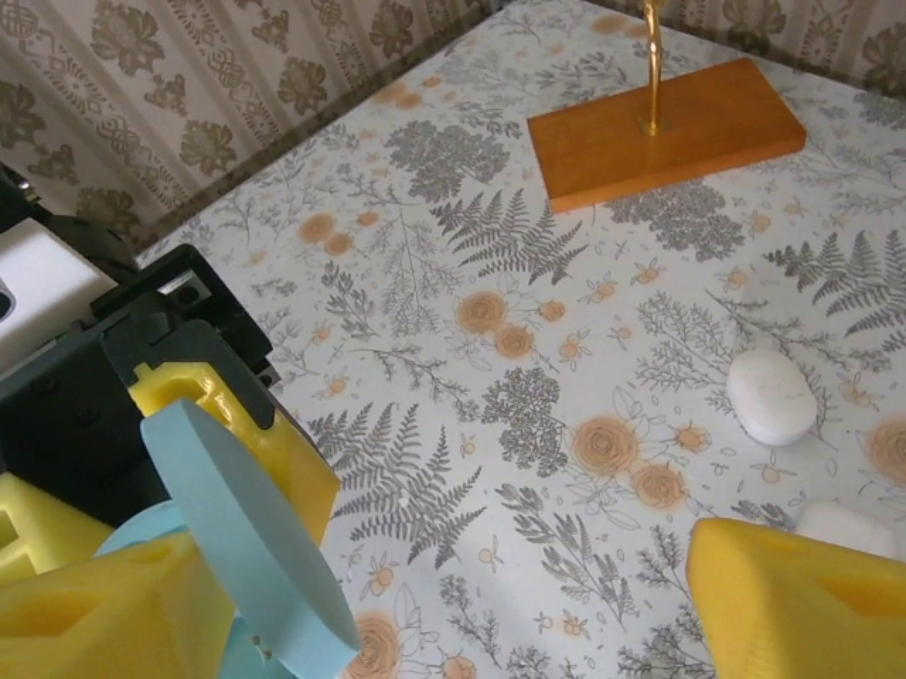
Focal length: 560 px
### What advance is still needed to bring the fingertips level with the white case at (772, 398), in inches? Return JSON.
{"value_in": 8.3}

